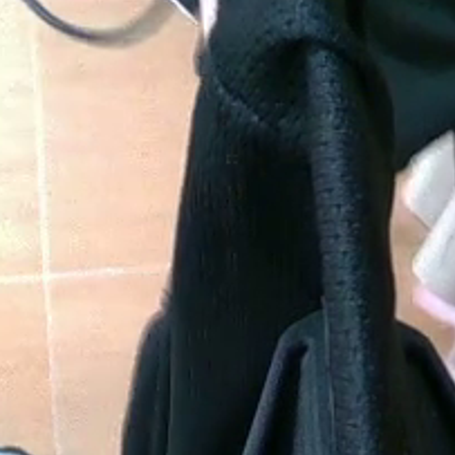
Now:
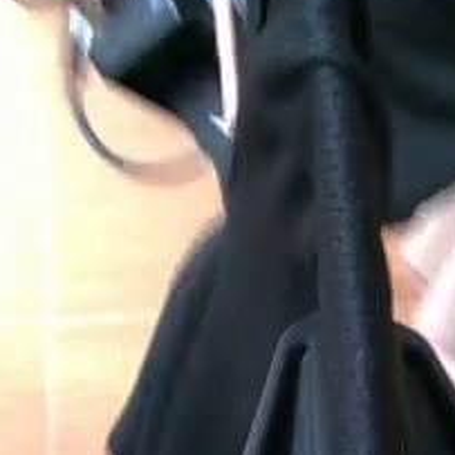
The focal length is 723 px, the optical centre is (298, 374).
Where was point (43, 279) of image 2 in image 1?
[39, 233]
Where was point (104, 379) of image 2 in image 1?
[104, 334]
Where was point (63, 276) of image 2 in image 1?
[60, 231]
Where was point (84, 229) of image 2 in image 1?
[78, 182]
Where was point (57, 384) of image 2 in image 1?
[57, 340]
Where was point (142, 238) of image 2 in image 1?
[138, 189]
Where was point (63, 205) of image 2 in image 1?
[57, 157]
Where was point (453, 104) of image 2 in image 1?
[438, 45]
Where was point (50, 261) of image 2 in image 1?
[46, 215]
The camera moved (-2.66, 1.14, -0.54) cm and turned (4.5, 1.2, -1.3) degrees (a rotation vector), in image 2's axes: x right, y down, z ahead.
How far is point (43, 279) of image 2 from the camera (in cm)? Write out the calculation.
In image 1: (39, 233)
Lens distortion: small
With the camera's turn undone = (39, 233) rotated by (-4.5, -1.2, 1.3) degrees = (28, 284)
Disparity in x = 28 - 43 = -15 px
Pixels from centre = 28 - 298 = -270 px
Depth = (focal length * move right - pixels from centre * move ahead) / disparity = (723 * (-2.66) - (-270) * (-0.54)) / (-15) = (-1923.18 - 145.8) / (-15) = -2068.98 / (-15) = 137.9 cm
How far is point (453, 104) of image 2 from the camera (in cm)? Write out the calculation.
In image 1: (438, 45)
Lens distortion: small
With the camera's turn undone = (438, 45) rotated by (-4.5, -1.2, 1.3) degrees = (425, 115)
Disparity in x = 425 - 453 = -28 px
Pixels from centre = 425 - 298 = 127 px
Depth = (focal length * move right - pixels from centre * move ahead) / disparity = (723 * (-2.66) - 127 * (-0.54)) / (-28) = (-1923.18 - (-68.58)) / (-28) = -1854.6 / (-28) = 66.2 cm
